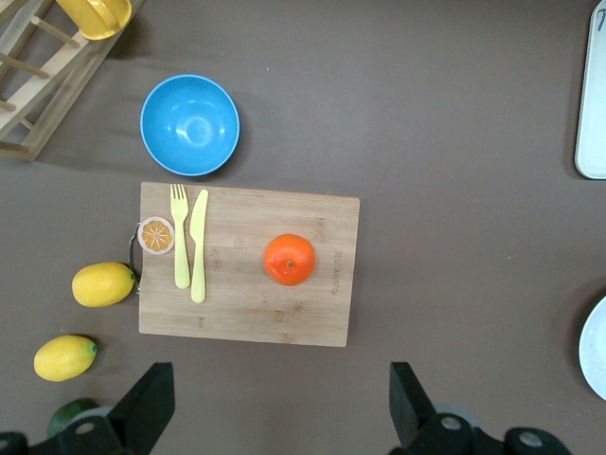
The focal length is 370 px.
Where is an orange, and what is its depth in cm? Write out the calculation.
Location: (289, 260)
Opposite edges: (266, 248), (312, 270)
Apparent size = √((312 - 266)² + (270 - 248)²) = 51 px
Actual size ≈ 7.2 cm
Distance from the camera = focal length · actual size / apparent size = 370 · 7.2 / 51 = 52.2 cm
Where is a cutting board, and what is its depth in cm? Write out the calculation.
Location: (247, 307)
Opposite edges: (143, 257), (354, 273)
Apparent size = √((354 - 143)² + (273 - 257)²) = 212 px
Actual size ≈ 32.3 cm
Distance from the camera = focal length · actual size / apparent size = 370 · 32.3 / 212 = 56.4 cm
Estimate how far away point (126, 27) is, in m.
0.53
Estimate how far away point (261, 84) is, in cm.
54.3
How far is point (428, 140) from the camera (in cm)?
55.8
